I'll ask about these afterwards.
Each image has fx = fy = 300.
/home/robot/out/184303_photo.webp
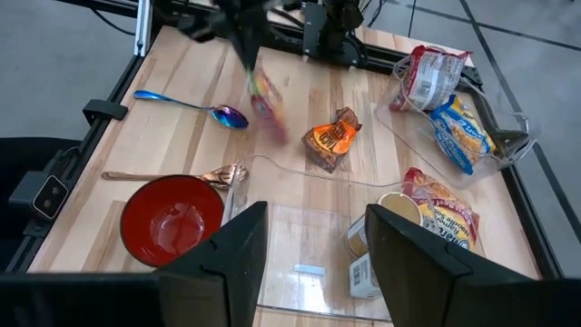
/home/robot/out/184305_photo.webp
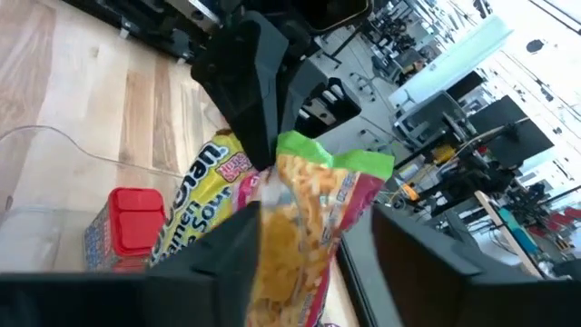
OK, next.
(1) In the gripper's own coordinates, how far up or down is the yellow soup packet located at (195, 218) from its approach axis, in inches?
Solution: 0.9 inches down
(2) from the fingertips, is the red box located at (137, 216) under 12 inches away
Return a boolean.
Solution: True
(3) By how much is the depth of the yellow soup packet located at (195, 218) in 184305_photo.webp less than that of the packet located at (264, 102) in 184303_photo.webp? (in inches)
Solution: 12.5 inches
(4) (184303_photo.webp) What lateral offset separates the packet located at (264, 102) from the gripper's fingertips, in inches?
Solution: 2.1 inches to the left
